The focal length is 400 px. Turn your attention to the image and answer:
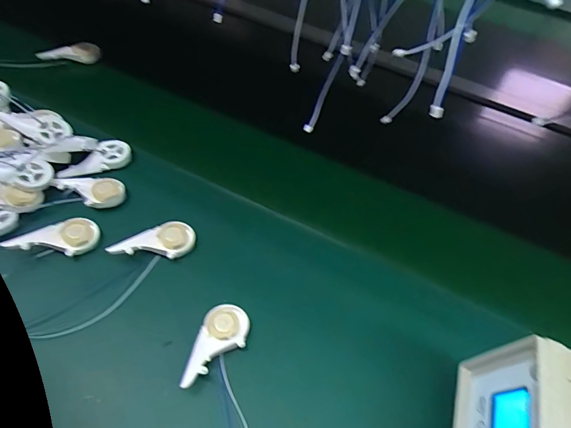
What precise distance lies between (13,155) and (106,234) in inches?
6.23

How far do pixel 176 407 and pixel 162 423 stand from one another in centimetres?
1.8

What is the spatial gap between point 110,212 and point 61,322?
144mm

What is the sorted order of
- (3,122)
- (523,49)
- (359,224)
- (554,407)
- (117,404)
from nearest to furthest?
1. (554,407)
2. (117,404)
3. (3,122)
4. (359,224)
5. (523,49)

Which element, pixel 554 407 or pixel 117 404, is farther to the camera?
pixel 117 404

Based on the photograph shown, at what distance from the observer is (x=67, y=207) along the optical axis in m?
0.496

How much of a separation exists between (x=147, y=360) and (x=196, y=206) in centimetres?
20.0

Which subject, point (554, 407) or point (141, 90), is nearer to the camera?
point (554, 407)

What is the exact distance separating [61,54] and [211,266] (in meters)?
0.491

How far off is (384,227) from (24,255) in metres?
0.499

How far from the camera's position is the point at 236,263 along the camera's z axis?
50.7 cm

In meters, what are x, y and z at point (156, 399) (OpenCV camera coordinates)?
(-0.127, 0.183, 0.393)

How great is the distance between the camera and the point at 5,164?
19.35 inches

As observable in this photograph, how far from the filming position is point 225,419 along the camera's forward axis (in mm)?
384

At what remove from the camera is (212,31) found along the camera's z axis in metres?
1.106

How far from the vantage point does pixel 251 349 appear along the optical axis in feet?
1.584

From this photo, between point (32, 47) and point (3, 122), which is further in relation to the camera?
point (32, 47)

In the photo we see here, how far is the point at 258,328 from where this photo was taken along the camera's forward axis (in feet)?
1.612

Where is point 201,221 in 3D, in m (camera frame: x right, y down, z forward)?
(-0.107, 0.010, 0.508)

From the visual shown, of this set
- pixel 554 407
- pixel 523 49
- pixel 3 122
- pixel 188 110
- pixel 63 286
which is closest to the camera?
pixel 554 407

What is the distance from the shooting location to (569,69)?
1142 millimetres

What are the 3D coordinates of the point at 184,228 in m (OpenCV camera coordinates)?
(-0.126, 0.018, 0.497)

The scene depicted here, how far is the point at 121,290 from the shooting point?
17.62 inches
